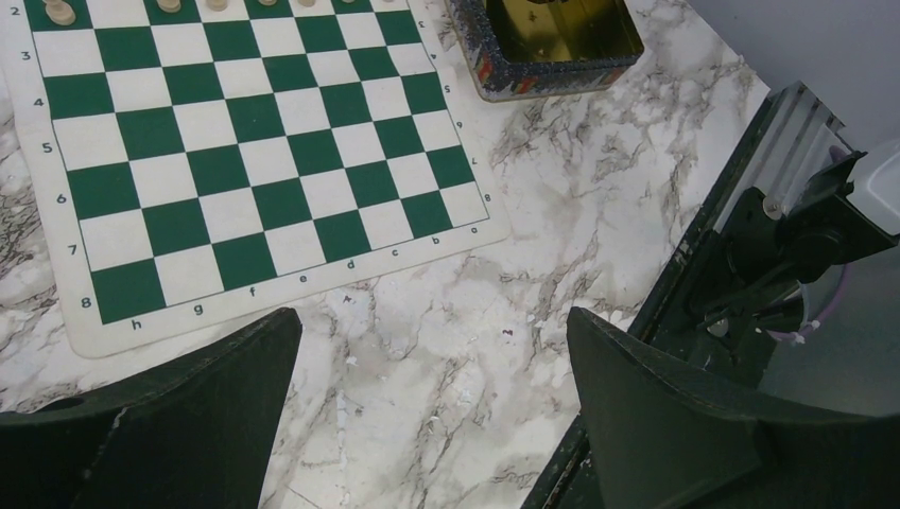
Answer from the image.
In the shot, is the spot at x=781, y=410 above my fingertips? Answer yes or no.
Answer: No.
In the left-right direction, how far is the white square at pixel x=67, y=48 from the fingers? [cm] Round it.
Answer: Just about 27 cm left.
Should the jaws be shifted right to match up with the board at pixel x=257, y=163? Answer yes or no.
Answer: No.
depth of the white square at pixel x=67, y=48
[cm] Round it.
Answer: The depth is 33 cm.
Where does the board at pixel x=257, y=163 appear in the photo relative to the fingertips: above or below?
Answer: In the photo, the board at pixel x=257, y=163 is above the fingertips.
